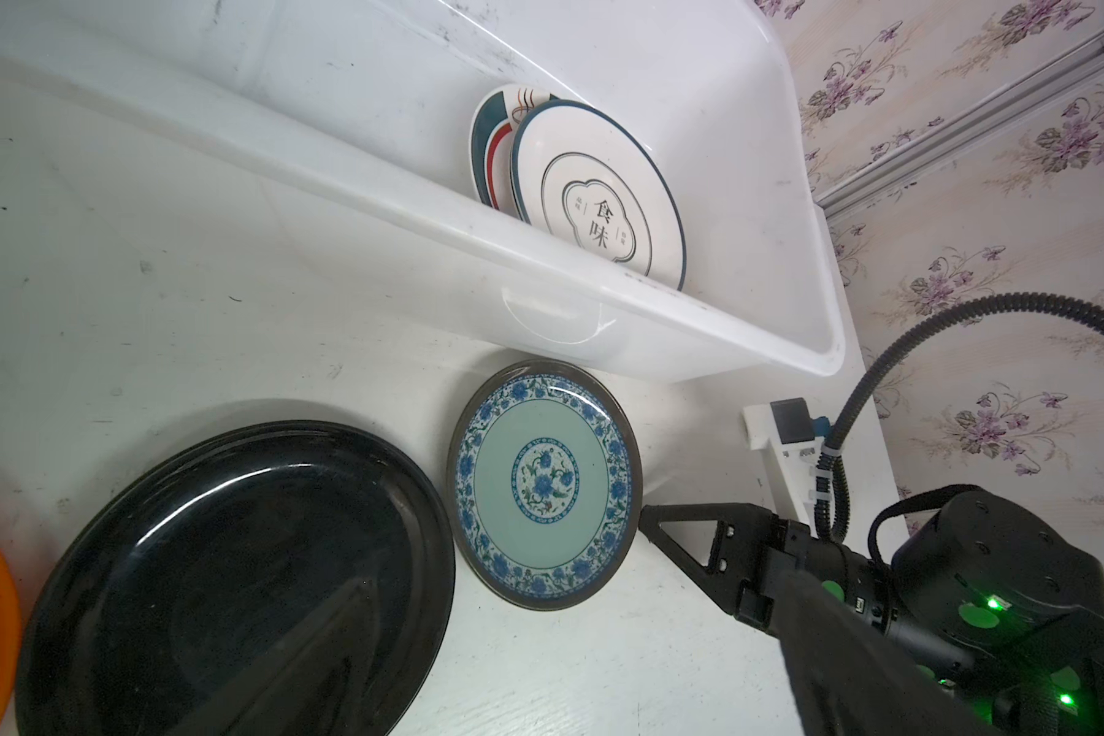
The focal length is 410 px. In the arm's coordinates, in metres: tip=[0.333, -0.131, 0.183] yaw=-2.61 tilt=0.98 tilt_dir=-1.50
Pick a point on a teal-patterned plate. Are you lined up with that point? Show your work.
Teal-patterned plate: at (541, 466)
Where the gripper would land if lowered straight down: (412, 561)
Error right in the image: about 0.080 m
Error up in the image: about 0.055 m
Image right, in the arm's axes = (cos(yaw), sin(yaw)) = (cos(-2.61), sin(-2.61)) = (-0.862, -0.507)
Image up, in the arm's axes = (-sin(yaw), cos(yaw)) = (0.507, -0.862)
Move = error right * image right + error up * image up = 0.080 * (-0.862, -0.507) + 0.055 * (0.507, -0.862) = (-0.041, -0.088) m
Target = tip + move = (0.333, -0.131) + (-0.041, -0.088) = (0.292, -0.219) m
Distance to move = sqrt((-0.041)^2 + (-0.088)^2) = 0.097 m
Lined up (within 0.02 m)? 0.097 >= 0.02, so no
